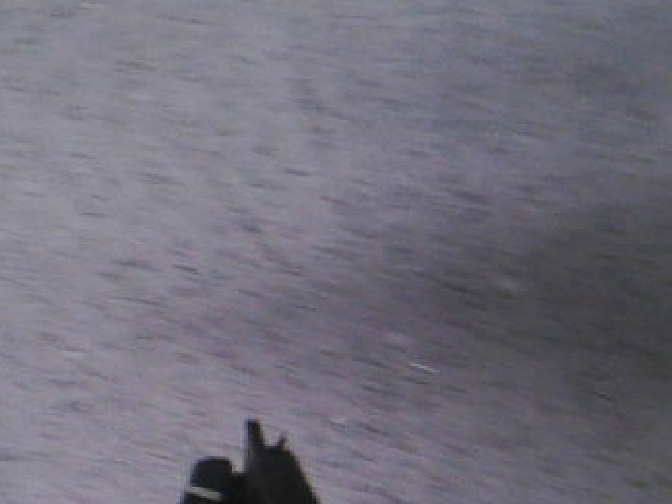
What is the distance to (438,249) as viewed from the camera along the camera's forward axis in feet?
1.05

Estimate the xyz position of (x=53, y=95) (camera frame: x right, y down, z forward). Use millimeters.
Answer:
(-102, -57, 339)

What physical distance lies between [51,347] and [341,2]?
15.8 centimetres

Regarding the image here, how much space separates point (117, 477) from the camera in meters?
0.32

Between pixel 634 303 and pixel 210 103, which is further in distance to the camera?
pixel 210 103

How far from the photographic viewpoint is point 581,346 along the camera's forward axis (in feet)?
1.03

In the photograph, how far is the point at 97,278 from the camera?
32.6cm

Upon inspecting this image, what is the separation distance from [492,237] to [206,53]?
11.9 centimetres

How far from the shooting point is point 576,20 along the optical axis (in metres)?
0.33

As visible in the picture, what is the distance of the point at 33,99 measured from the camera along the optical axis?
0.34 meters

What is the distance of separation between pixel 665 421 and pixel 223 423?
13.8cm

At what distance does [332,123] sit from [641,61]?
102 mm

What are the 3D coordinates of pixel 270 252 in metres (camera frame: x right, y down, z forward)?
(-0.022, 0.000, 0.324)

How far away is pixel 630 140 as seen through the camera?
1.060 feet

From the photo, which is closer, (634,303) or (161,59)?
(634,303)

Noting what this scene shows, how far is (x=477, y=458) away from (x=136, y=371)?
116 millimetres

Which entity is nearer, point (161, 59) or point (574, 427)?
point (574, 427)

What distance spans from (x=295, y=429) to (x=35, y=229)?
0.380ft

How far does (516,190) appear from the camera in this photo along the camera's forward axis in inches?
12.71

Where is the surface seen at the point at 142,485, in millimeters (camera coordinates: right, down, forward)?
(-65, 78, 314)

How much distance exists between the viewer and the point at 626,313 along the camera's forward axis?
31.4cm
